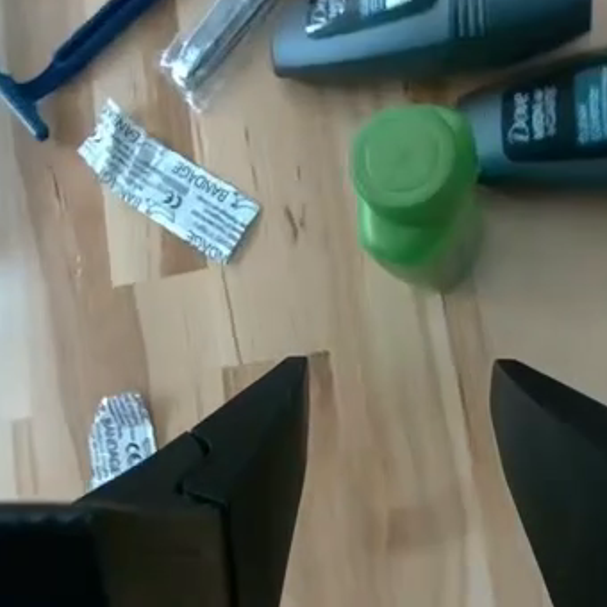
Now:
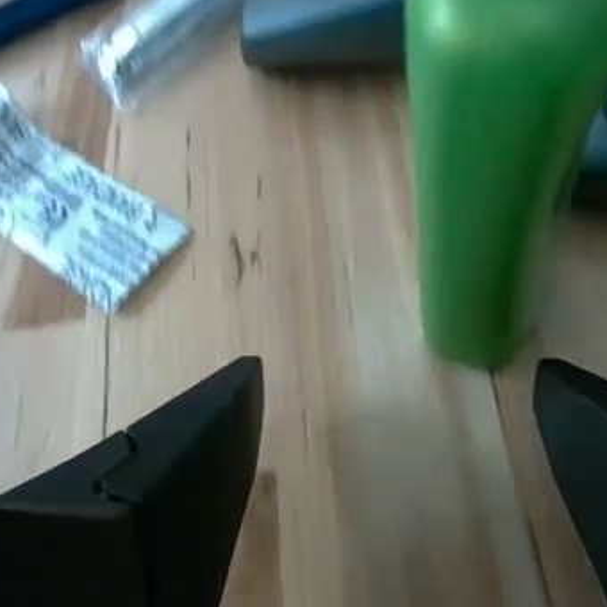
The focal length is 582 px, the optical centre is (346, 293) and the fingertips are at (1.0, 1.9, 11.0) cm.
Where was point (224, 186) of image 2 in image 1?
[276, 171]
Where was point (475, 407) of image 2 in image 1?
[432, 313]
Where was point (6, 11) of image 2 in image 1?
[93, 29]
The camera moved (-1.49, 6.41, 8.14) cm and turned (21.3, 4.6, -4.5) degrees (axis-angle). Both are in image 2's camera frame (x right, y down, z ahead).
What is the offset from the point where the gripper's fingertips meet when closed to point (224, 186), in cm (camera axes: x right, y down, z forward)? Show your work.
Same point in image 1: (276, 171)
Lens distortion: small
Corrected for the turn = (276, 171) rotated by (-21.3, -4.6, 4.5) degrees = (230, 383)
Shift in y = 383 - 186 = 197 px
Pixels from centre = 383 - 293 = 90 px
Depth = (focal length * move down - pixels from centre * move ahead) / shift = (582 * 6.41 - 90 * 8.14) / 197 = (3730.62 - 732.6) / 197 = 2998.02 / 197 = 15.2 cm
Right of the camera = (x - centre x) * depth / focal length = (224 - 346) * 15.2 / 582 = -3.2 cm
Down from the camera = (y - centre y) * depth / focal length = (186 - 293) * 15.2 / 582 = -2.8 cm
Offset = (right, down, depth) - fingertips = (-3.2, -2.8, 15.2) - (1.0, 1.9, 11.0) = (-4.2, -4.7, 4.2) cm
Between the fingers? no
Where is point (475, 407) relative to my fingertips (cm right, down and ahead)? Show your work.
Same point in image 1: (432, 313)
Lens distortion: small
Corrected for the turn = (432, 313) rotated by (-21.3, -4.6, 4.5) degrees = (379, 548)
Shift in y = 548 - 407 = 141 px
Pixels from centre = 548 - 293 = 255 px
Depth = (focal length * move down - pixels from centre * move ahead) / shift = (582 * 6.41 - 255 * 8.14) / 141 = (3730.62 - 2075.7) / 141 = 1654.92 / 141 = 11.7 cm
Right of the camera = (x - centre x) * depth / focal length = (475 - 346) * 11.7 / 582 = 2.6 cm
Down from the camera = (y - centre y) * depth / focal length = (407 - 293) * 11.7 / 582 = 2.3 cm
Offset = (right, down, depth) - fingertips = (2.6, 2.3, 11.7) - (1.0, 1.9, 11.0) = (1.6, 0.4, 0.7) cm
Between the fingers? maybe
